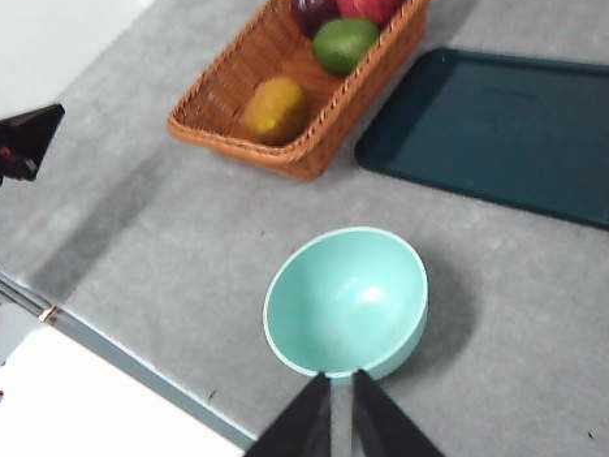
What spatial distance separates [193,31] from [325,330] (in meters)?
0.55

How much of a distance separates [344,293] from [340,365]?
0.06 meters

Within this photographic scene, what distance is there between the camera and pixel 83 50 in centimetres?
156.1

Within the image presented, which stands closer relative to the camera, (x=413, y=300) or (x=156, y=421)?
(x=413, y=300)

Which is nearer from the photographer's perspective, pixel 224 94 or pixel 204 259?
pixel 204 259

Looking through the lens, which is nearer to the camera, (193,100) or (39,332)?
(39,332)

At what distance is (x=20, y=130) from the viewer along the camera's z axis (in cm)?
55.4

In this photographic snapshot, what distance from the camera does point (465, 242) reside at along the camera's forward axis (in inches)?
18.12

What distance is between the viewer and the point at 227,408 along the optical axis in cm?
45.3

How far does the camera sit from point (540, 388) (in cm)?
37.0

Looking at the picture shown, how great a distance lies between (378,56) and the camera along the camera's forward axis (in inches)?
21.58

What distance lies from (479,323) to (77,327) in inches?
14.98

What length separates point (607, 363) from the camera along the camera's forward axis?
36.3 centimetres

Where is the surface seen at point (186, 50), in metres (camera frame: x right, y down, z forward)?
(-0.158, -0.241, 0.816)

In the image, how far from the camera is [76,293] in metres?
0.60

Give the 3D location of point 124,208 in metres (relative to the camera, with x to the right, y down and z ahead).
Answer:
(-0.195, -0.021, 0.654)

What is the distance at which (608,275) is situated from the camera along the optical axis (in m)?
0.40

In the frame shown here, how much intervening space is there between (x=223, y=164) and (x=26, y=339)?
0.848 ft

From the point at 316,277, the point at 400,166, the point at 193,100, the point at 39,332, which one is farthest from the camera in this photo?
the point at 193,100

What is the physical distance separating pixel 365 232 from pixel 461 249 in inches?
3.11

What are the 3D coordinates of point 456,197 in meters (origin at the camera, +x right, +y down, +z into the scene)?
(0.128, -0.027, 0.491)

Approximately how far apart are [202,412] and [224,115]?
325 mm

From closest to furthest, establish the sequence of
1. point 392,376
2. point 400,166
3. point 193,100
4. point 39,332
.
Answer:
point 392,376 < point 400,166 < point 39,332 < point 193,100
